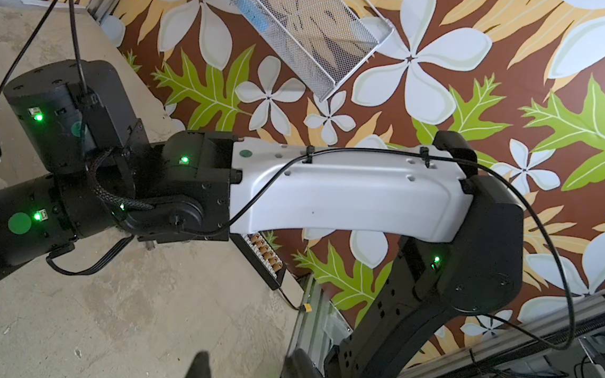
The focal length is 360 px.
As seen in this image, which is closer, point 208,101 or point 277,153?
point 277,153

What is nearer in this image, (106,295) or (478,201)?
(478,201)

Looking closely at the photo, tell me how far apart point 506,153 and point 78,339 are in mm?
693

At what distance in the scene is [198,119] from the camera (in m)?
0.772

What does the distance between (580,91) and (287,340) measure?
60.3cm

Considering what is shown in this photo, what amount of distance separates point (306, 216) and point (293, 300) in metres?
0.487

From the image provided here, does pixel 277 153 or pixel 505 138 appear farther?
pixel 505 138

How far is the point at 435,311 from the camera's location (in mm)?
357

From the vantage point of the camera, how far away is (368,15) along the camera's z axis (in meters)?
0.640

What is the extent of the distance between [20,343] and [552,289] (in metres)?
0.826

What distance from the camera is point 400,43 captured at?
0.646 metres

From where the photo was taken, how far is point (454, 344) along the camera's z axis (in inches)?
32.11

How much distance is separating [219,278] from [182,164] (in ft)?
1.184

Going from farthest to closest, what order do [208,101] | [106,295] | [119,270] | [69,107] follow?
1. [208,101]
2. [119,270]
3. [106,295]
4. [69,107]

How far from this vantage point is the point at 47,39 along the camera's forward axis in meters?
0.528

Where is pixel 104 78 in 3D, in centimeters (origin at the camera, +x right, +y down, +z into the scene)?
(-13.4, -7.0, 22.0)

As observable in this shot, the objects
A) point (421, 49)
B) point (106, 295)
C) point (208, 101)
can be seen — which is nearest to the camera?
point (106, 295)

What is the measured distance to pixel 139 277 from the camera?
449 mm

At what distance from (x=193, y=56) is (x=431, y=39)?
45.8 centimetres

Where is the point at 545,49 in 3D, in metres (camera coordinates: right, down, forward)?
(0.372, -0.206, 0.611)

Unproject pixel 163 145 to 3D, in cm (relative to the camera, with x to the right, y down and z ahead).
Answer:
(-11.8, -3.5, 28.7)

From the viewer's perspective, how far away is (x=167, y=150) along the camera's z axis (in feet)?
0.893

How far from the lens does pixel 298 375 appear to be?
0.284ft
